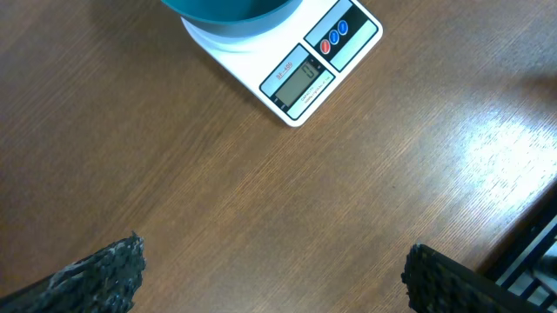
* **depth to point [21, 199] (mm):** 334
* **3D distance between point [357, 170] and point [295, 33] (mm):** 167
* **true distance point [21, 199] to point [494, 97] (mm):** 567
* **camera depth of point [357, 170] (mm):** 320
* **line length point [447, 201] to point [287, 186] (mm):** 180
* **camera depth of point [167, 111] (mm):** 333
